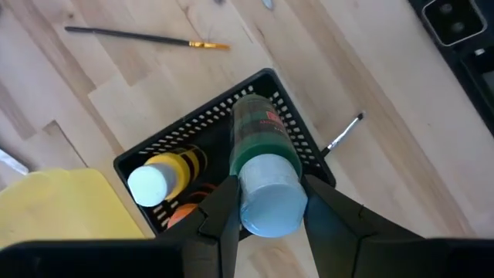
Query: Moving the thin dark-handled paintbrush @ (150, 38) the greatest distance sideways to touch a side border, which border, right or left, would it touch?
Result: right
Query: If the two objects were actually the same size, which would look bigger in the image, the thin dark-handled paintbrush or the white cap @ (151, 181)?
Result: the white cap
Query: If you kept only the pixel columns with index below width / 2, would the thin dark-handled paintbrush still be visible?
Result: yes
